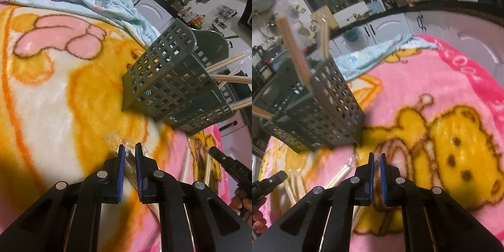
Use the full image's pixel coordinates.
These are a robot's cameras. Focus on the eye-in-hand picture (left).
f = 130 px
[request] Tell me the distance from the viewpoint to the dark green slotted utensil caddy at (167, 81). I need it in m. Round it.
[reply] 0.13 m
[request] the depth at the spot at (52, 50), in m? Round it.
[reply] 0.13 m
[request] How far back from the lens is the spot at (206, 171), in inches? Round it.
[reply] 9 in
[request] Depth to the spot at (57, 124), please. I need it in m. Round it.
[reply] 0.11 m
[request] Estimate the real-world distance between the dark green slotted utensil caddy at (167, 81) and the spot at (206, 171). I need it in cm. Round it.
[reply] 22 cm
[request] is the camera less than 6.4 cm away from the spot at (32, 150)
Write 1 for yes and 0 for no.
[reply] 0
